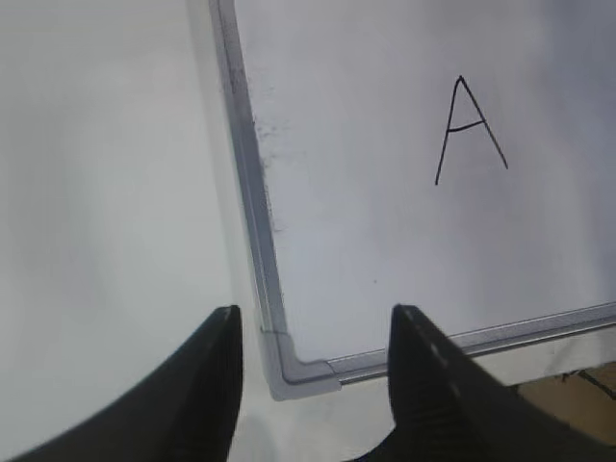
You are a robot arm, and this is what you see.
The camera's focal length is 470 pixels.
Verify: point [212, 432] has smaller depth from the camera than point [80, 185]. (Y/N)
Y.
How far is point [446, 268] from where the picture was taken in cm?
Point [446, 268] sits about 34.1 cm away.
What is the direct line distance between point [10, 100] and point [178, 43] in cm?
roughly 11.4 cm
If I drew a straight line from point [298, 65] to point [80, 185], how long would it be in cm?
16.9 cm
how far is it point [446, 268] to point [34, 405]
Report lengths in cm.
It's about 28.4 cm.
Guess how far point [10, 100] is from the lens. Report lengths in cm.
Maybe 31.0 cm.
the depth at point [298, 65] in cm?
Approximately 33.9 cm.
